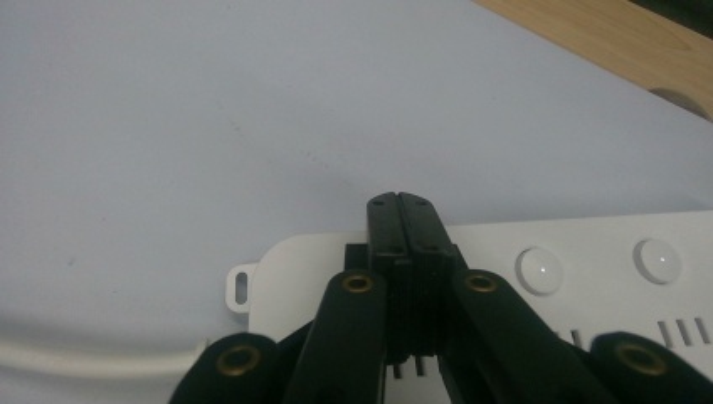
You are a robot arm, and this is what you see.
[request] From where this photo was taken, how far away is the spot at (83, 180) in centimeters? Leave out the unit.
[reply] 14.6
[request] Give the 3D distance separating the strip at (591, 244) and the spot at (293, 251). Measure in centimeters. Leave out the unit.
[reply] 10.1
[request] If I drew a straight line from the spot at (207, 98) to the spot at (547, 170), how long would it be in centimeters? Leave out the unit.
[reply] 16.3
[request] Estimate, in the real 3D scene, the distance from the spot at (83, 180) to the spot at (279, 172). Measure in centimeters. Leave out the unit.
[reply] 7.8
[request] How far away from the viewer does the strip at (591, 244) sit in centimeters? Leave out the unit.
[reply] 12.5
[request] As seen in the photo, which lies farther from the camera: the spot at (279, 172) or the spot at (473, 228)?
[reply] spot at (279, 172)
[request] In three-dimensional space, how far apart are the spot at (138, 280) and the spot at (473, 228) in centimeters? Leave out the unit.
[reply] 12.1
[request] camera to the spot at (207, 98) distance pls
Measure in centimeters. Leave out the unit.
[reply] 16.7
